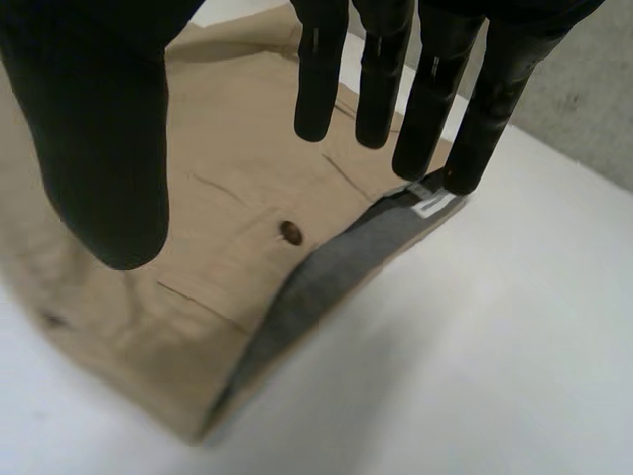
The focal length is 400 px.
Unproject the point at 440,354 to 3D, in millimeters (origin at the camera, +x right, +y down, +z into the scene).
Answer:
(90, 84, 286)

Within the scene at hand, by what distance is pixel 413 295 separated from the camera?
12.33 inches

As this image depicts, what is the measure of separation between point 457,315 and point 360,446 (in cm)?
12.9

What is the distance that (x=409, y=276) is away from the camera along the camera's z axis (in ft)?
1.065

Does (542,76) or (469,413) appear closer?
(469,413)

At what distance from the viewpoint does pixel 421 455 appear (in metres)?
0.241

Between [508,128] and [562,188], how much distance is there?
0.162 m

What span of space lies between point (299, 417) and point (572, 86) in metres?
0.633

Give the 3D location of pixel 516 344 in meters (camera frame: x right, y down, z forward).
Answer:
(0.155, 0.083, 0.307)

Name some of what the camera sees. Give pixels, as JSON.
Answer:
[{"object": "small white label", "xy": [429, 206]}, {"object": "shorts", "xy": [228, 189]}]

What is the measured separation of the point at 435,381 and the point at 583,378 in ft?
0.418

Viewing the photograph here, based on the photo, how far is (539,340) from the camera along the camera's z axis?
315 mm

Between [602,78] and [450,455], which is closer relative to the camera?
[450,455]

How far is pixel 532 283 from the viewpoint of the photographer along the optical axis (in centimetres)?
35.1

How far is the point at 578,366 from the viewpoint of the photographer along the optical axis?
1.016 feet

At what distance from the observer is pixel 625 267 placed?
42.1 cm

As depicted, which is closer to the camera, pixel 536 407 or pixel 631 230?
pixel 536 407

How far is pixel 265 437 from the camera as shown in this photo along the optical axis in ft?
0.749
